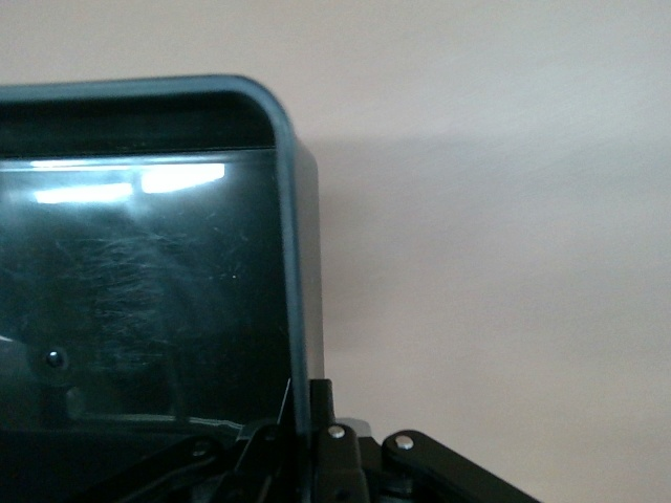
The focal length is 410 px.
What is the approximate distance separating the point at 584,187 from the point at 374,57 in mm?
160

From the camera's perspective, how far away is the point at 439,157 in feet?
0.86

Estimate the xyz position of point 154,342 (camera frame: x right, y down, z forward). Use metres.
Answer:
(-0.100, 0.049, 0.221)

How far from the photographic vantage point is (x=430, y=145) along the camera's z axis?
26.2cm

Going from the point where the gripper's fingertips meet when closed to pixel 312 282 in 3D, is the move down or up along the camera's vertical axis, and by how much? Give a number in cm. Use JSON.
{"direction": "up", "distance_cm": 5.0}

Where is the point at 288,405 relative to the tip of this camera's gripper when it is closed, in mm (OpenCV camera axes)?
(-6, -9, -27)

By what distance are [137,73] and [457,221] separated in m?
0.23

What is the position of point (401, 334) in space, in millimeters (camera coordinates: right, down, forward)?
(45, 58, 288)

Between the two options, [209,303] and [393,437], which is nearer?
[393,437]

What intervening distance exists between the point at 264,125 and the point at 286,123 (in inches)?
1.26

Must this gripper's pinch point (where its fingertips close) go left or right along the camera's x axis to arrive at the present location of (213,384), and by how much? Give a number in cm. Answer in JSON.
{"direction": "left", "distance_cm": 5.8}

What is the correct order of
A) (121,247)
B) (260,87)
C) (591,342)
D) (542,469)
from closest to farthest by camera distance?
(260,87), (121,247), (591,342), (542,469)

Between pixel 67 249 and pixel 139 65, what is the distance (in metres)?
0.13

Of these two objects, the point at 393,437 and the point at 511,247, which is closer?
the point at 393,437

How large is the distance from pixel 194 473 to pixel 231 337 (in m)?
0.12

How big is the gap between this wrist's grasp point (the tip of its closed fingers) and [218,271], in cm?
8.6

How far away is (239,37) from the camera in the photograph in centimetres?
25.3

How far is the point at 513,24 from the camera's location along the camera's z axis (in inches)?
9.69

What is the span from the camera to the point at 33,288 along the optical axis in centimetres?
21.8

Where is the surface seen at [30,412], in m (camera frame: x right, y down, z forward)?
(-0.178, 0.093, 0.233)

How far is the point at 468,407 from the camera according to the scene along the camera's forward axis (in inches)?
11.67

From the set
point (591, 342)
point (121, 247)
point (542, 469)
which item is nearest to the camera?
point (121, 247)

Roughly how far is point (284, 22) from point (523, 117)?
0.16 meters

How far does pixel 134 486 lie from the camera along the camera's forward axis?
0.09m

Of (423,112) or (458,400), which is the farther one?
(458,400)

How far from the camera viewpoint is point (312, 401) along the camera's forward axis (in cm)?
14.1

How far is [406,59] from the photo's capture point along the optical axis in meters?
0.25
